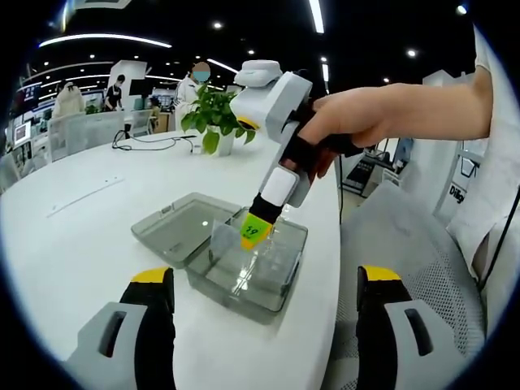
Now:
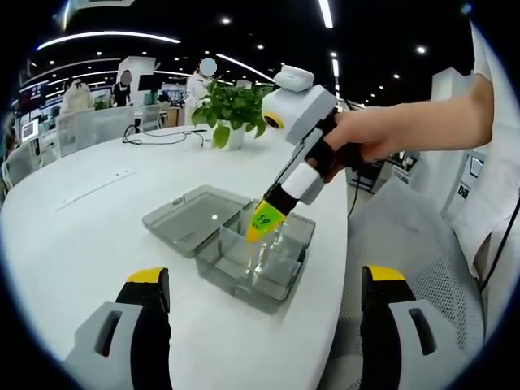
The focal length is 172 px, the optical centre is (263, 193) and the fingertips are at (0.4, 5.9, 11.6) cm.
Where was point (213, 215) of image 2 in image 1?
[203, 222]
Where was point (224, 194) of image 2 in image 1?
[214, 202]
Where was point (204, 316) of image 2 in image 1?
[197, 328]
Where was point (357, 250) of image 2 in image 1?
[351, 256]
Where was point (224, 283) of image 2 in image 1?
[216, 294]
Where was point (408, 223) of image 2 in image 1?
[400, 224]
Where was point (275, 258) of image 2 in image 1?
[268, 267]
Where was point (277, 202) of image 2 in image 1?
[261, 212]
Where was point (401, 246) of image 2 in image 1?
[395, 249]
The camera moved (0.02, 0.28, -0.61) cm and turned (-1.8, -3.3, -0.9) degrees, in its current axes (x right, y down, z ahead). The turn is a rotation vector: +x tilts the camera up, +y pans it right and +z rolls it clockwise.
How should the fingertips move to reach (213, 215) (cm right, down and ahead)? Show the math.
In image 1: (203, 222)
Lens distortion: small
Corrected for the turn = (203, 222) rotated by (1.8, 3.3, 0.9) degrees = (214, 215)
Shift in x = 214 - 213 = 1 px, too small to triangulate
Depth ≈ 27.2 cm
Right of the camera ≈ -8.3 cm
Down from the camera ≈ 3.6 cm
From the fingertips = (right, down, depth) - fingertips = (-8.3, 3.6, 27.2) - (0.4, 5.9, 11.6) = (-8.7, -2.3, 15.6) cm
Would the fingertips close on that exact spot? no
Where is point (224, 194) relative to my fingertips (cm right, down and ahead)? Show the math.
In image 1: (214, 202)
Lens distortion: small
Corrected for the turn = (214, 202) rotated by (1.8, 3.3, 0.9) degrees = (225, 196)
Shift in y = 196 - 194 = 2 px, too small to triangulate
Depth ≈ 32.7 cm
Right of the camera ≈ -7.6 cm
Down from the camera ≈ 0.1 cm
From the fingertips = (right, down, depth) - fingertips = (-7.6, 0.1, 32.7) - (0.4, 5.9, 11.6) = (-8.0, -5.8, 21.1) cm
Would the fingertips close on that exact spot? no
